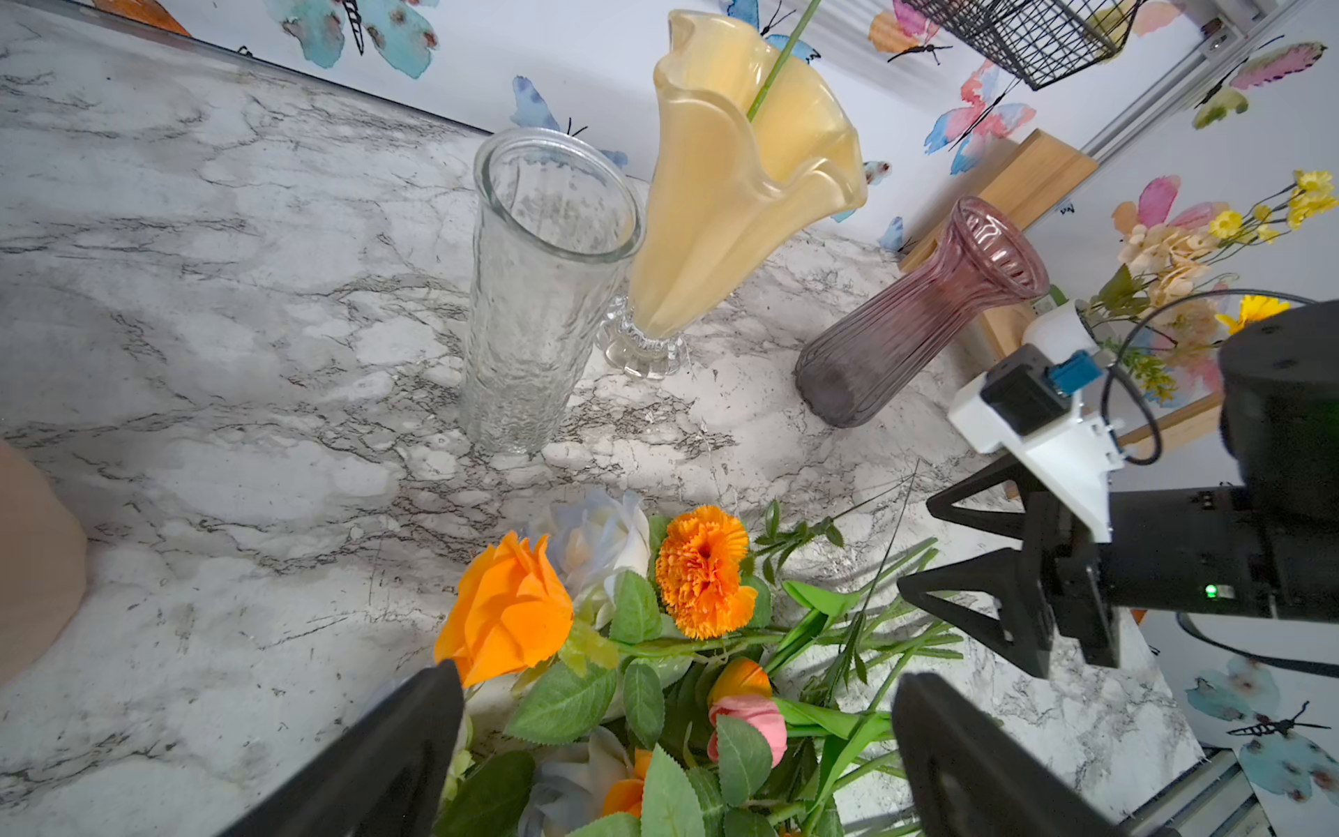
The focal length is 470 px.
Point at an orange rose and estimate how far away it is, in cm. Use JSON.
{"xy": [509, 623], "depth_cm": 20.8}
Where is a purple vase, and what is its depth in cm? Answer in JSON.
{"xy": [983, 271], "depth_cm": 34.6}
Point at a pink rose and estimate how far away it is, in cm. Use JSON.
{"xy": [755, 710], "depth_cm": 23.4}
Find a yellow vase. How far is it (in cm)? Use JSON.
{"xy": [746, 181], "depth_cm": 24.3}
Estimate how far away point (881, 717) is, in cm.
29.4
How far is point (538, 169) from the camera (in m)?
0.231
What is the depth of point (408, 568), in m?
0.294
